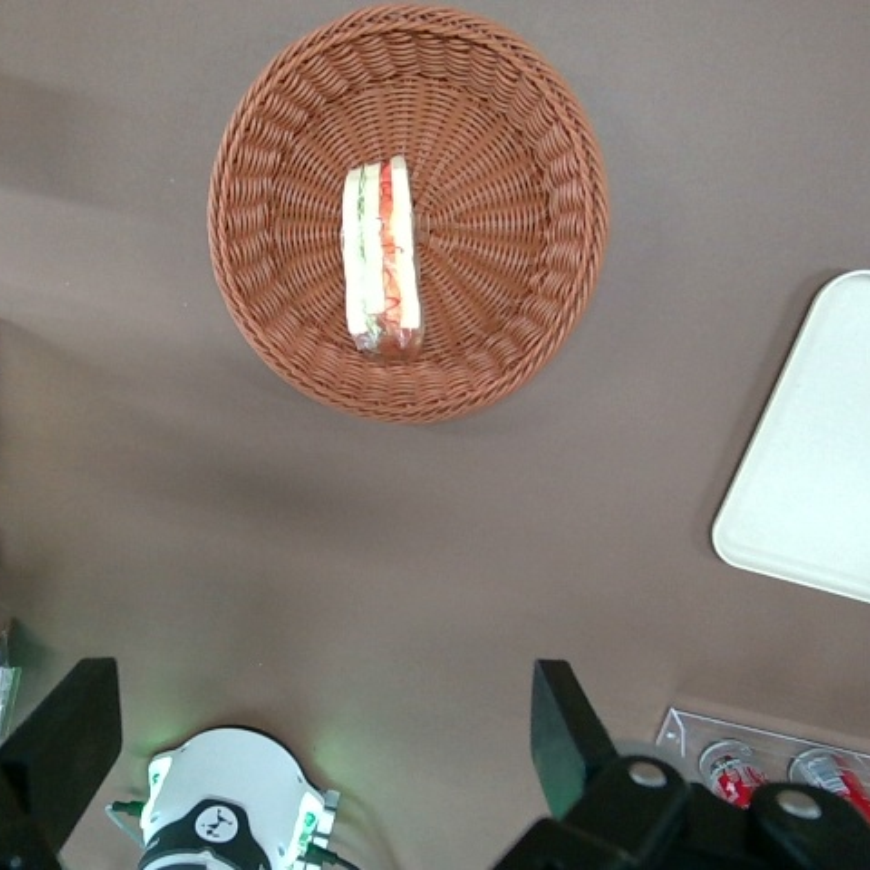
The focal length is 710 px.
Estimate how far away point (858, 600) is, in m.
0.631
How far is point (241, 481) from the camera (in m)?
0.646
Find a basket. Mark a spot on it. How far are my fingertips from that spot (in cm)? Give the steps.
Where the fingertips would meet: pixel (331, 669), depth ≈ 16.3 cm
Basket: pixel (434, 86), depth ≈ 52.6 cm
Forward = object depth - fingertip depth = 52.6 - 16.3 = 36.3 cm
Right of the fingertips ≈ 5.0 cm
Down from the fingertips ≈ -32.2 cm
Total distance = sqrt(forward^2 + right^2 + down^2) = sqrt(36.3^2 + 5.0^2 + (-32.2)^2) = 48.8 cm
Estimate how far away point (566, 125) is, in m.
0.490
